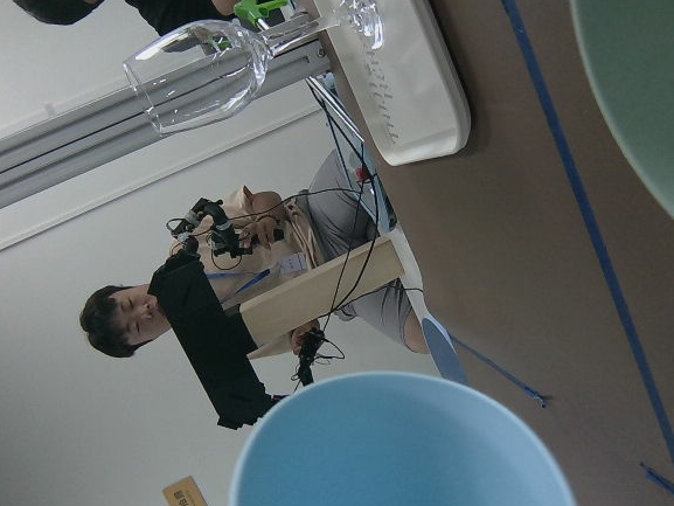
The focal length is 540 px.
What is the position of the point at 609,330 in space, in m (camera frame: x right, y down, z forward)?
(0.161, 0.046, 0.318)

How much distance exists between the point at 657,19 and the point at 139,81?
363mm

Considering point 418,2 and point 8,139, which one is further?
point 8,139

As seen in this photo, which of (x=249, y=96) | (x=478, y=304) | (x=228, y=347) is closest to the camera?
(x=249, y=96)

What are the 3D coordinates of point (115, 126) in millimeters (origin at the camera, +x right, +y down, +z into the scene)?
(-243, -138, 600)

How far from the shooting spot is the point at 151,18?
4.550 feet

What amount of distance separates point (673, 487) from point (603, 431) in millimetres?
63

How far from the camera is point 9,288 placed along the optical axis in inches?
95.70

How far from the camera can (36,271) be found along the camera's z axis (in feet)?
8.00

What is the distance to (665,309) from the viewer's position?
0.26m

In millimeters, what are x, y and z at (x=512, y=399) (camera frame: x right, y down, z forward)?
(183, 153, 565)

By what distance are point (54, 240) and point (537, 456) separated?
2.63 m

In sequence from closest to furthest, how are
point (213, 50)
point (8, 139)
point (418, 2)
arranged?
point (418, 2), point (213, 50), point (8, 139)

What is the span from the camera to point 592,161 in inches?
10.28

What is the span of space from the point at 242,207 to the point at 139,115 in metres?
1.12

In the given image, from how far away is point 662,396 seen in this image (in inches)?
11.60

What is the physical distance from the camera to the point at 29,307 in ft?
8.02

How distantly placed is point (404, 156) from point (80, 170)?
364 millimetres

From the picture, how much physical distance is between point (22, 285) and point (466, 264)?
2457 mm

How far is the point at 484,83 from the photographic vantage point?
0.33m

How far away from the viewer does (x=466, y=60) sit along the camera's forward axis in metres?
0.33

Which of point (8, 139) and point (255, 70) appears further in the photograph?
point (8, 139)

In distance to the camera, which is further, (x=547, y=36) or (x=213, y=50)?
(x=213, y=50)
